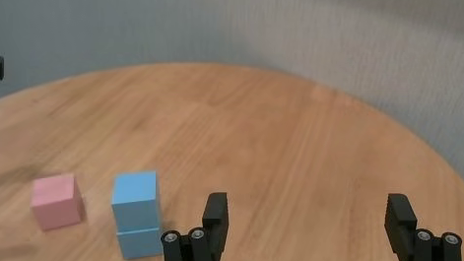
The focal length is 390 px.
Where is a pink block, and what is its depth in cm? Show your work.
Location: (57, 207)
Edge pixels: (50, 176), (61, 226)
Apparent span = √((61 − 50)² + (226 − 176)²) = 51 px
Actual span ≈ 4.1 cm
Depth = focal length × actual span ÷ apparent span = 390 × 4.1 ÷ 51 = 31.4 cm
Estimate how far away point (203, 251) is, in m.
0.127
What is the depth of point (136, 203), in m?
0.267
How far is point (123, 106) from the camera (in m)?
0.456
